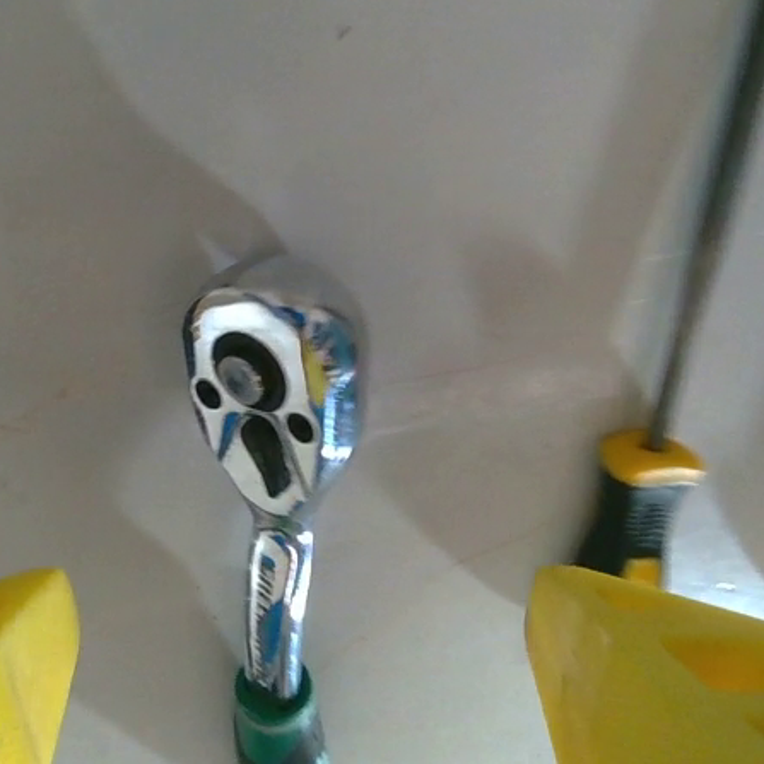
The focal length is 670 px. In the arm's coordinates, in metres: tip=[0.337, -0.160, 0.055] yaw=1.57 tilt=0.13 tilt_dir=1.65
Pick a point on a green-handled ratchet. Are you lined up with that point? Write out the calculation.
Green-handled ratchet: at (264, 395)
Going straight down, the gripper lands at: (286, 521)
Gap right in the picture ≈ -0.003 m
Gap up in the picture ≈ 0.025 m
Picture right, in the arm's axes = (cos(yaw), sin(yaw)) = (cos(1.57), sin(1.57)) = (0.001, 1.000)
Picture up, in the arm's axes = (-sin(yaw), cos(yaw)) = (-1.000, 0.001)
Move = gap right × picture right + gap up × picture up = -0.003 × (0.001, 1.000) + 0.025 × (-1.000, 0.001) = (-0.025, -0.003) m
Goal = tip + move = (0.337, -0.160) + (-0.025, -0.003) = (0.312, -0.163) m
Distance to move = √((-0.025)² + (-0.003)²) = 0.025 m
Lined up (within 0.02 m)? 0.025 ≥ 0.02, so no
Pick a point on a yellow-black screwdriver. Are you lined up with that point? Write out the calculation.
Yellow-black screwdriver: at (646, 482)
Going straight down, the gripper lands at: (286, 521)
Gap right in the picture ≈ 0.069 m
Gap up in the picture ≈ -0.005 m (as if seen from straight overhead; perspective puts the point's pixel above the landing spot)
Picture right, in the arm's axes = (cos(yaw), sin(yaw)) = (cos(1.57), sin(1.57)) = (0.001, 1.000)
Picture up, in the arm's axes = (-sin(yaw), cos(yaw)) = (-1.000, 0.001)
Move = gap right × picture right + gap up × picture up = 0.069 × (0.001, 1.000) + (-0.005) × (-1.000, 0.001) = (0.005, 0.069) m
Goal = tip + move = (0.337, -0.160) + (0.005, 0.069) = (0.342, -0.091) m
Distance to move = √(0.005² + 0.069²) = 0.069 m
Lined up (within 0.02 m)? 0.069 ≥ 0.02, so no
